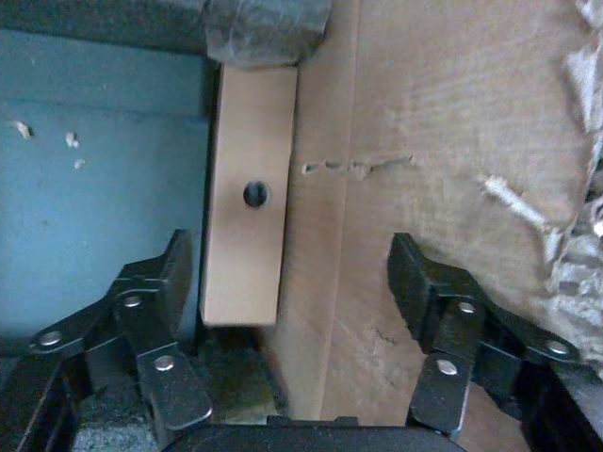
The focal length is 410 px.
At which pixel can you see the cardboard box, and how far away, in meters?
(247, 198), 0.268 meters

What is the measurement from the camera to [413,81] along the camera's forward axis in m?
0.159

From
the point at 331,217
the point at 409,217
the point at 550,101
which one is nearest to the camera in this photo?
the point at 550,101

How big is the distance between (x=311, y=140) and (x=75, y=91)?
0.516ft

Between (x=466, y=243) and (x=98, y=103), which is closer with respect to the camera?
(x=466, y=243)

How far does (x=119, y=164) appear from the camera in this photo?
0.924ft

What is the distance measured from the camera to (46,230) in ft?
0.902

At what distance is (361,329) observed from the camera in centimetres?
18.6

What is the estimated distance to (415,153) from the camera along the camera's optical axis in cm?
15.8

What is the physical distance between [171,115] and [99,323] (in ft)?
0.707

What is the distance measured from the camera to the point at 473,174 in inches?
5.18

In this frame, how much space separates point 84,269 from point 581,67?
29.9 cm

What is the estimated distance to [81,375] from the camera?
9.0 centimetres

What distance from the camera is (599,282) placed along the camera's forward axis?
0.097 metres

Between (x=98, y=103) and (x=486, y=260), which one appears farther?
(x=98, y=103)

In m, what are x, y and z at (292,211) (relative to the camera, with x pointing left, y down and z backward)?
(0.006, -0.009, -0.270)

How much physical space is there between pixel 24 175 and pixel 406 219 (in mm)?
254

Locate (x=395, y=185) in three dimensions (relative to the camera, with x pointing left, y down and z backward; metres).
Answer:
(-0.037, -0.016, -0.168)
